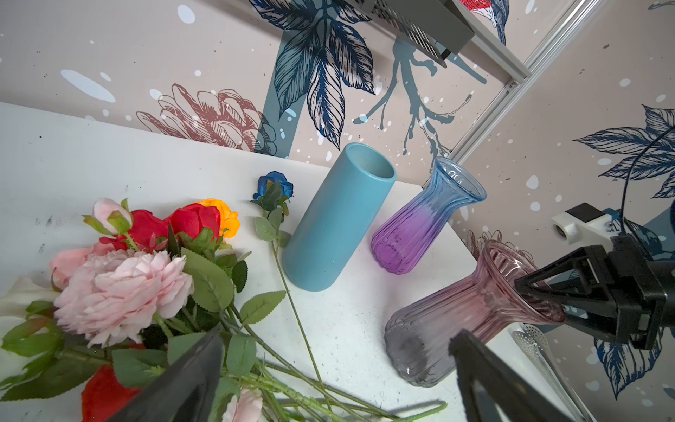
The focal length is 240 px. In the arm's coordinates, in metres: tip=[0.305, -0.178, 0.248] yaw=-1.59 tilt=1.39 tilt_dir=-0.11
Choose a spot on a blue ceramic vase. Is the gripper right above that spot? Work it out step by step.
Blue ceramic vase: pixel (352, 192)
Where the gripper would land: below the picture
Error right in the picture ≈ 0.047 m
Error up in the picture ≈ 0.180 m
Picture right, in the arm's axes = (cos(yaw), sin(yaw)) = (cos(-1.59), sin(-1.59)) = (-0.019, -1.000)
Picture up, in the arm's axes = (-sin(yaw), cos(yaw)) = (1.000, -0.019)
Move = error right * picture right + error up * picture up = 0.047 * (-0.019, -1.000) + 0.180 * (1.000, -0.019) = (0.179, -0.050) m
New position = tip + move = (0.305, -0.178) + (0.179, -0.050) = (0.484, -0.228) m
Length of the move = sqrt(0.179^2 + (-0.050)^2) = 0.186 m
Lined up (within 0.02 m)? 0.186 >= 0.02, so no
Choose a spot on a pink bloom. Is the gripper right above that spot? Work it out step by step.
Pink bloom: pixel (123, 286)
Where the gripper would land: below the picture
Error right in the picture ≈ -0.115 m
Error up in the picture ≈ 0.064 m
Picture right, in the arm's axes = (cos(yaw), sin(yaw)) = (cos(-1.59), sin(-1.59)) = (-0.019, -1.000)
Picture up, in the arm's axes = (-sin(yaw), cos(yaw)) = (1.000, -0.019)
Move = error right * picture right + error up * picture up = -0.115 * (-0.019, -1.000) + 0.064 * (1.000, -0.019) = (0.066, 0.114) m
New position = tip + move = (0.305, -0.178) + (0.066, 0.114) = (0.371, -0.064) m
Length of the move = sqrt(0.066^2 + 0.114^2) = 0.132 m
Lined up (within 0.02 m)? 0.132 >= 0.02, so no
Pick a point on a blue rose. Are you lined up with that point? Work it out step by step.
Blue rose: pixel (275, 176)
Where the gripper would land: below the picture
Error right in the picture ≈ -0.035 m
Error up in the picture ≈ 0.347 m
Picture right, in the arm's axes = (cos(yaw), sin(yaw)) = (cos(-1.59), sin(-1.59)) = (-0.019, -1.000)
Picture up, in the arm's axes = (-sin(yaw), cos(yaw)) = (1.000, -0.019)
Move = error right * picture right + error up * picture up = -0.035 * (-0.019, -1.000) + 0.347 * (1.000, -0.019) = (0.348, 0.028) m
New position = tip + move = (0.305, -0.178) + (0.348, 0.028) = (0.653, -0.150) m
Length of the move = sqrt(0.348^2 + 0.028^2) = 0.349 m
Lined up (within 0.02 m)? 0.349 >= 0.02, so no
